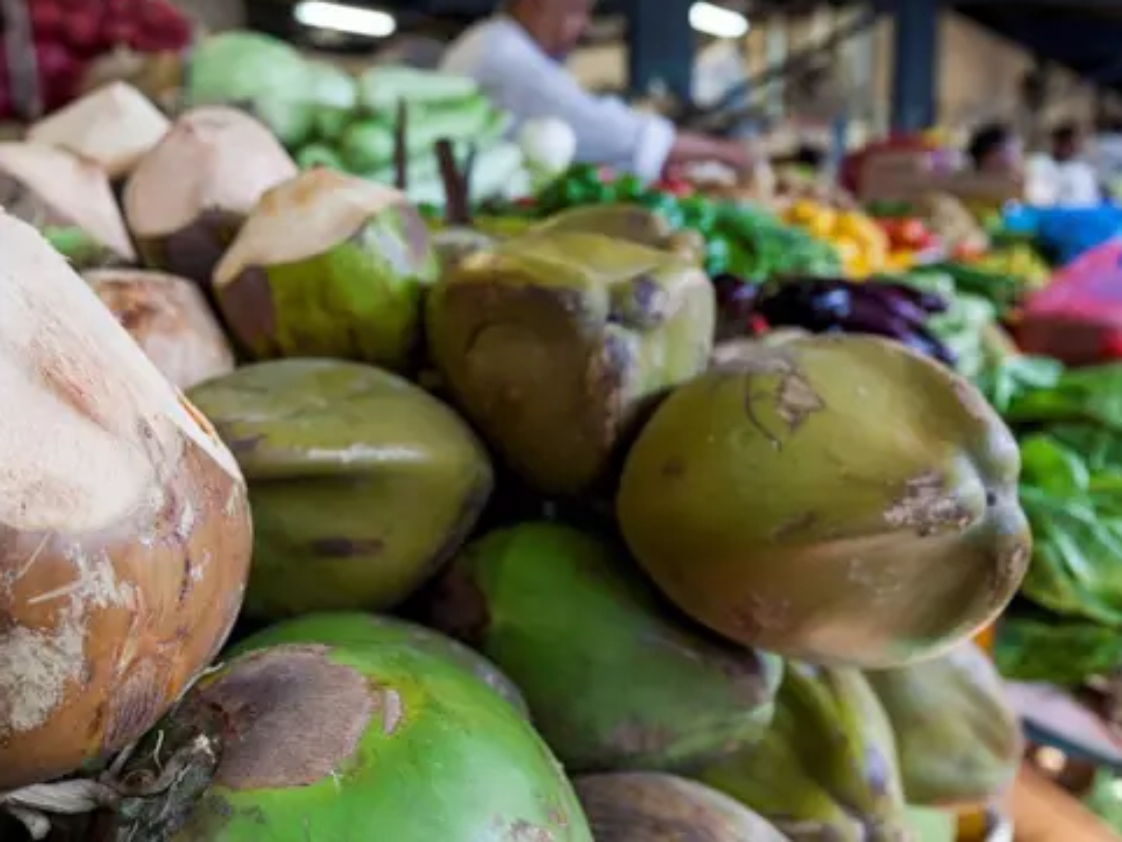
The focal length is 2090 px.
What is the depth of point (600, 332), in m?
0.91
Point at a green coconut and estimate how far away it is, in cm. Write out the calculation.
Position in the image: (372, 752)
Endpoints: (185, 719), (567, 784)
Apparent size = sqrt((567 - 185)^2 + (784 - 719)^2) = 387 px
Actual size ≈ 14.2 cm
Depth = focal length * actual size / apparent size = 2090 * 14.2 / 387 = 76.7 cm
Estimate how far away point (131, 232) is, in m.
1.04
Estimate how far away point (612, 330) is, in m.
0.91
